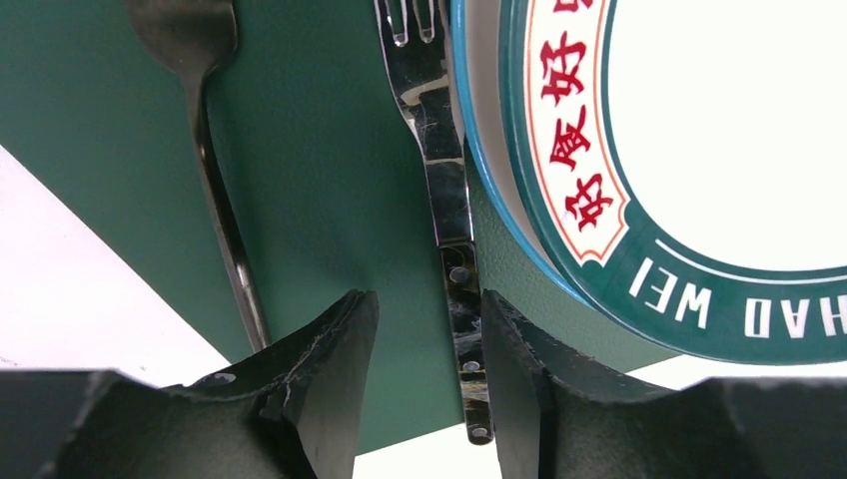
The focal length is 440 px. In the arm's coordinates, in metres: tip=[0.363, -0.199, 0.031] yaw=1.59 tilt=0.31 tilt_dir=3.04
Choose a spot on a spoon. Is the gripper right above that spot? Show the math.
Spoon: pixel (186, 30)
Spot straight below the gripper: (424, 276)
Gap right in the picture ≈ -0.060 m
Gap up in the picture ≈ 0.083 m
Picture right, in the arm's axes = (cos(yaw), sin(yaw)) = (cos(1.59), sin(1.59)) = (-0.019, 1.000)
Picture up, in the arm's axes = (-sin(yaw), cos(yaw)) = (-1.000, -0.019)
Move = gap right × picture right + gap up × picture up = -0.060 × (-0.019, 1.000) + 0.083 × (-1.000, -0.019) = (-0.082, -0.062) m
Goal = tip + move = (0.363, -0.199) + (-0.082, -0.062) = (0.281, -0.261) m
Distance to move = √((-0.082)² + (-0.062)²) = 0.103 m
Lined up (within 0.02 m)? 0.103 ≥ 0.02, so no
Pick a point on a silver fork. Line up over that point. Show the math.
Silver fork: pixel (416, 42)
Spot straight below the gripper: (424, 276)
Gap right in the picture ≈ -0.001 m
Gap up in the picture ≈ 0.079 m
Picture right, in the arm's axes = (cos(yaw), sin(yaw)) = (cos(1.59), sin(1.59)) = (-0.019, 1.000)
Picture up, in the arm's axes = (-sin(yaw), cos(yaw)) = (-1.000, -0.019)
Move = gap right × picture right + gap up × picture up = -0.001 × (-0.019, 1.000) + 0.079 × (-1.000, -0.019) = (-0.079, -0.003) m
Goal = tip + move = (0.363, -0.199) + (-0.079, -0.003) = (0.284, -0.202) m
Distance to move = √((-0.079)² + (-0.003)²) = 0.079 m
Lined up before moving (within 0.02 m)? 0.079 ≥ 0.02, so no
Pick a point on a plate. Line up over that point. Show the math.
Plate: pixel (674, 99)
Spot straight below the gripper: (424, 276)
Gap right in the picture ≈ 0.065 m
Gap up in the picture ≈ 0.068 m
Picture right, in the arm's axes = (cos(yaw), sin(yaw)) = (cos(1.59), sin(1.59)) = (-0.019, 1.000)
Picture up, in the arm's axes = (-sin(yaw), cos(yaw)) = (-1.000, -0.019)
Move = gap right × picture right + gap up × picture up = 0.065 × (-0.019, 1.000) + 0.068 × (-1.000, -0.019) = (-0.069, 0.064) m
Goal = tip + move = (0.363, -0.199) + (-0.069, 0.064) = (0.294, -0.135) m
Distance to move = √((-0.069)² + 0.064²) = 0.094 m
Lined up before moving (within 0.02 m)? 0.094 ≥ 0.02, so no
